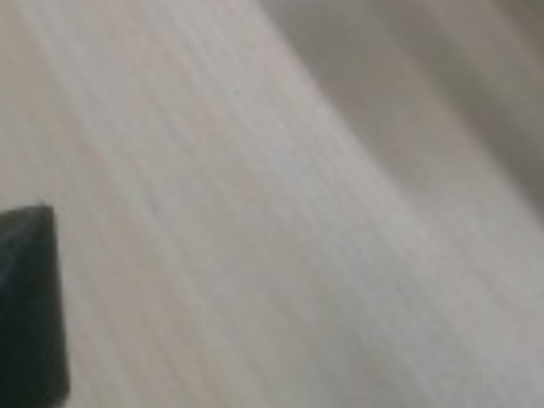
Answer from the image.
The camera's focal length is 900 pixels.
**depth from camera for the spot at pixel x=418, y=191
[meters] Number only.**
0.192

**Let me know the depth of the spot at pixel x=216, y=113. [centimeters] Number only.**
20.2

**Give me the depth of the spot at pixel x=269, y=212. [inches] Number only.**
7.6

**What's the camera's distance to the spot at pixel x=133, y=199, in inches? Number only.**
7.7

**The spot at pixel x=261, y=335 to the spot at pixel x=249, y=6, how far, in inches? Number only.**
3.1

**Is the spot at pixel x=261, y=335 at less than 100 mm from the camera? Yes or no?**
no

